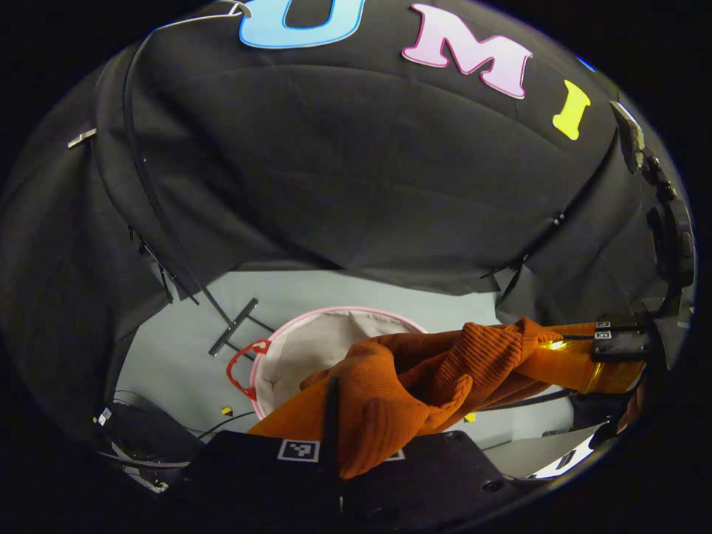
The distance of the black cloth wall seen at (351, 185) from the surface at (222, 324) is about eight hundred thirty-nine millimetres.
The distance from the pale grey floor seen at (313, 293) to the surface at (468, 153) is eight hundred sixty-nine millimetres.
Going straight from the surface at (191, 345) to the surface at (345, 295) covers seven hundred fifty-nine millimetres.
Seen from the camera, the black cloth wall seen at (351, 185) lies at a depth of six hundred thirty-two millimetres.
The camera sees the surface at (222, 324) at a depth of eight hundred ninety-nine millimetres.
